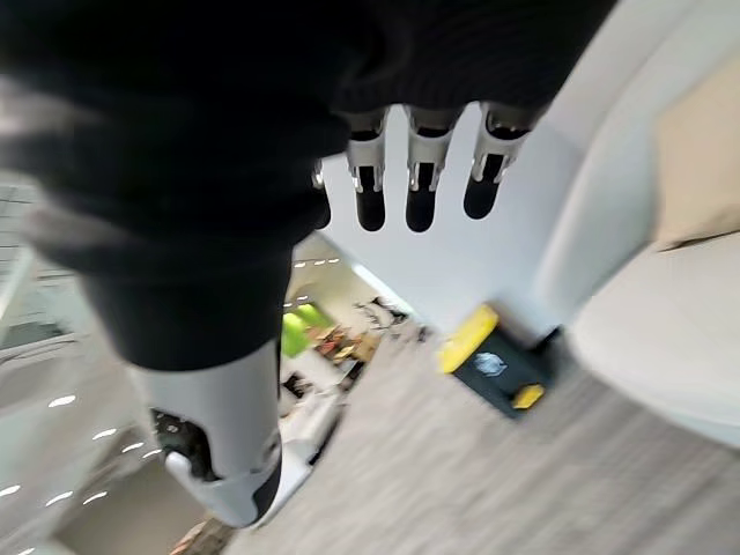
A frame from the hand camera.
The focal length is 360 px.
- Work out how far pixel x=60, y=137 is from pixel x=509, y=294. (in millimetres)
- 1703 millimetres or so.
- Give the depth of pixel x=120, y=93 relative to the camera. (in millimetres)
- Depth: 135 millimetres.
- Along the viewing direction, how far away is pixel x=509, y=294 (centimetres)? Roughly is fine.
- Its depth is about 164 centimetres.
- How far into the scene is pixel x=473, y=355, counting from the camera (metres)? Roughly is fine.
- Around 1.41 metres.
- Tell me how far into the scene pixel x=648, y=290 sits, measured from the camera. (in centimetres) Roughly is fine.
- Close to 80 centimetres.
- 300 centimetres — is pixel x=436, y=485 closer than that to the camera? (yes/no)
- Yes
